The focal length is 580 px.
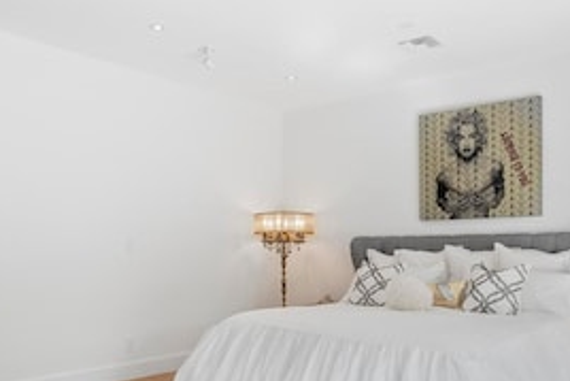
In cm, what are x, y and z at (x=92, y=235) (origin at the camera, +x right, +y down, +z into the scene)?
(-152, 37, 456)

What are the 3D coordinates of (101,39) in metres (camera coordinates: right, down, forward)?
(-1.31, -1.05, 4.31)

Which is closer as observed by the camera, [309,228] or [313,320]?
[313,320]

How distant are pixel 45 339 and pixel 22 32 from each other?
2.19 metres

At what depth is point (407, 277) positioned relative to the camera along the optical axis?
409cm

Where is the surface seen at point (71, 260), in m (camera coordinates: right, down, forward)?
(-1.64, 0.56, 4.41)

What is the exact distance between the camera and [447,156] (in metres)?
5.05

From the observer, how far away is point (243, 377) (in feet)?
10.9

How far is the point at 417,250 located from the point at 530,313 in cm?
134

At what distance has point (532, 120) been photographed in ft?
15.2

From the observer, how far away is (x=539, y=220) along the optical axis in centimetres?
452

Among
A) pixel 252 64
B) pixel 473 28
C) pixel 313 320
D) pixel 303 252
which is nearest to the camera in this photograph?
pixel 313 320

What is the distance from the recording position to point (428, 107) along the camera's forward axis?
5251 mm

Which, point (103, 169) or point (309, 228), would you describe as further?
point (309, 228)

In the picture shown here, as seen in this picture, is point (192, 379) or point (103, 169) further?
point (103, 169)

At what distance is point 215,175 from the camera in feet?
18.4

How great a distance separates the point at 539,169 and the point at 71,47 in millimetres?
3676

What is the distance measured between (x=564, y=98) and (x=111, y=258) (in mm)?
3731

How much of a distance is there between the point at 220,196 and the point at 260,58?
4.91 feet

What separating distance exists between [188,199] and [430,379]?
127 inches

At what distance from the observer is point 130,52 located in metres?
4.58

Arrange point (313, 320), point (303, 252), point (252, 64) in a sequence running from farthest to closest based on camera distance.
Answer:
1. point (303, 252)
2. point (252, 64)
3. point (313, 320)

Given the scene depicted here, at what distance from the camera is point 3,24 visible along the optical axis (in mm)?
4073
